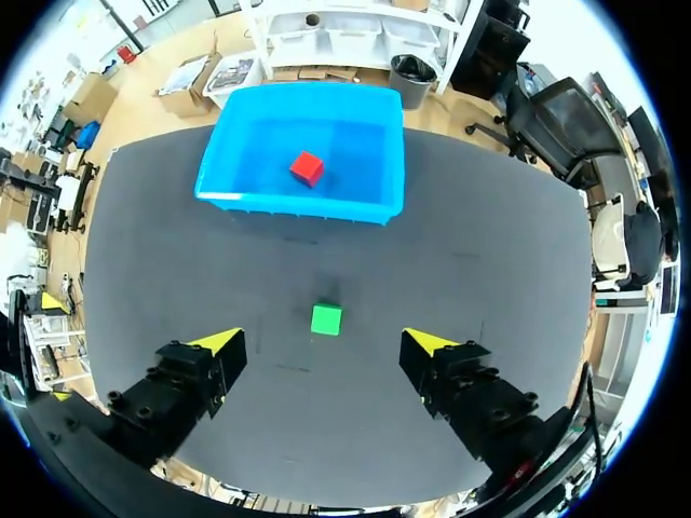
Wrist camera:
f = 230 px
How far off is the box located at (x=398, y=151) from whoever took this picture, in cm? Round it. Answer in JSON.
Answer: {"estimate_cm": 21}
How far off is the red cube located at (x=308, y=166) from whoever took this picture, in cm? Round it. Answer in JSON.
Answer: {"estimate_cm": 25}
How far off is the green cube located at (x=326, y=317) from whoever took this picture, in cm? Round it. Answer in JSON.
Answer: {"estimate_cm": 24}
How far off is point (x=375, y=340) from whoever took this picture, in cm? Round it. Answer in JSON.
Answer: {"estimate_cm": 26}
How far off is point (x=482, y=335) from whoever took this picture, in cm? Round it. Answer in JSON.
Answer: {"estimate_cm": 25}
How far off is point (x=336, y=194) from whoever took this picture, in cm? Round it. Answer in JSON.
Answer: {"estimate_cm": 28}
